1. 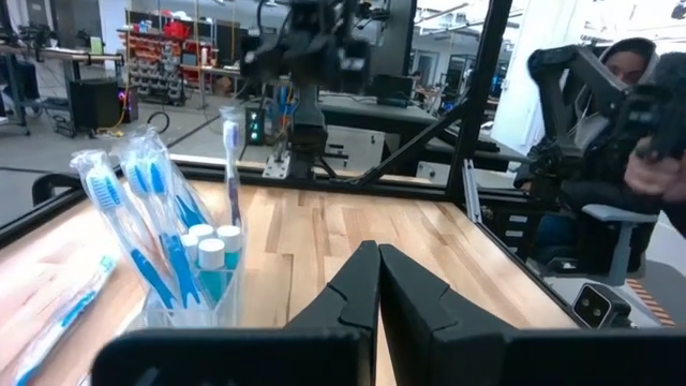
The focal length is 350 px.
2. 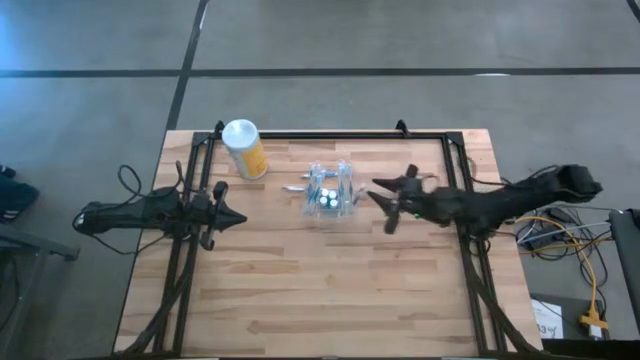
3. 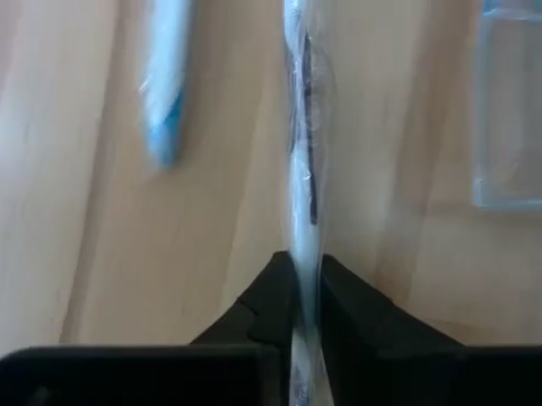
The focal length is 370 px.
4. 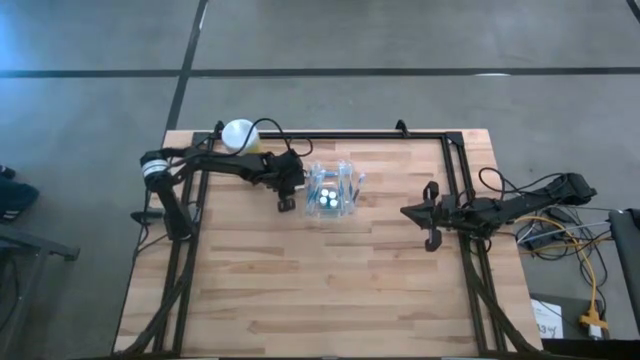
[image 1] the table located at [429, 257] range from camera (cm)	48
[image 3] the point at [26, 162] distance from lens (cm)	13
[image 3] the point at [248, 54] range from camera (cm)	12
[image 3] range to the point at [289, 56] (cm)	12
